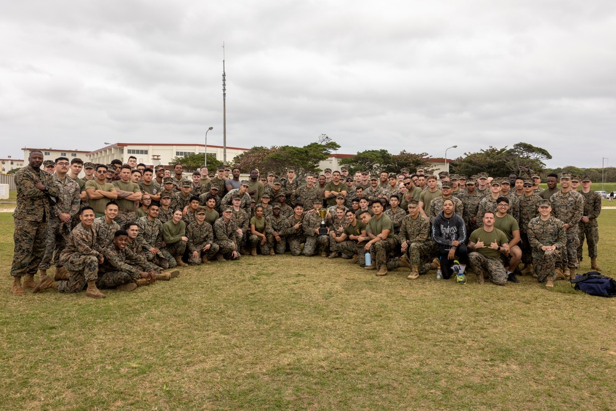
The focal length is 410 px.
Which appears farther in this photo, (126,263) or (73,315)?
(126,263)

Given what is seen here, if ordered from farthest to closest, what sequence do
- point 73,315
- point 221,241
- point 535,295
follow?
point 221,241
point 535,295
point 73,315

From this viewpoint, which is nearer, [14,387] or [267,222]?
[14,387]

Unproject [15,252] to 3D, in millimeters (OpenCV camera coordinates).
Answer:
(-4374, 699, 6059)

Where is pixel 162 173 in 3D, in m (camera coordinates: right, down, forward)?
(-3.38, -0.74, 9.41)

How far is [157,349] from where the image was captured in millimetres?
4277

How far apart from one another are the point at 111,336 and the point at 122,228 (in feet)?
10.9

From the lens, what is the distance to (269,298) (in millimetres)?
6176

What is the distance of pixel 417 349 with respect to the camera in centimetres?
432

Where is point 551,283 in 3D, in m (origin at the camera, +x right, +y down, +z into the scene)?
(4.20, 1.35, 7.00)

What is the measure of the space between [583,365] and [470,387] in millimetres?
1338

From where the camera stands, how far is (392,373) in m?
3.79

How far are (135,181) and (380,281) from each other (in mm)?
5574

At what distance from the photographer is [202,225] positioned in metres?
9.07

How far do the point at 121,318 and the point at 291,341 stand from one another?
2.30m

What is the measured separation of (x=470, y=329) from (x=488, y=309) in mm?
973

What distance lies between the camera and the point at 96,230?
640cm

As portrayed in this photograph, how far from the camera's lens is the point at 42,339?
445 centimetres

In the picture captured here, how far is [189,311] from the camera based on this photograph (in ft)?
18.1

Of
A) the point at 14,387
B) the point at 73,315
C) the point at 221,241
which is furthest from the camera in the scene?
the point at 221,241

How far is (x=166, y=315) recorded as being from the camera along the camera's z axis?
5.35 meters

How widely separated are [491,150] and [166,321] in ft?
173

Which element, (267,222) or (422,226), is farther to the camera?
(267,222)
